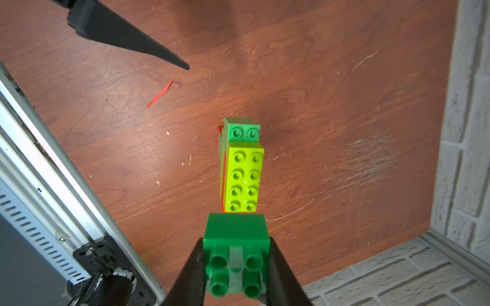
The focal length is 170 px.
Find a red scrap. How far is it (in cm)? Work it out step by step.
Pixel: (159, 95)
Edges: (147, 107), (173, 81)
Apparent size = sqrt((173 - 147)^2 + (107 - 81)^2) = 37 px
Actual size: about 5.6 cm
Distance = focal length * actual size / apparent size = 170 * 5.6 / 37 = 25.7 cm
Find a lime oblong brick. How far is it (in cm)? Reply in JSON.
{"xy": [243, 175], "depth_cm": 16.0}
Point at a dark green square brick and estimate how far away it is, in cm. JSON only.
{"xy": [236, 239], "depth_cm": 8.3}
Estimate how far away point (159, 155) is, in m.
0.300
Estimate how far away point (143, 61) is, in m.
0.248
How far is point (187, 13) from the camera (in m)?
0.237
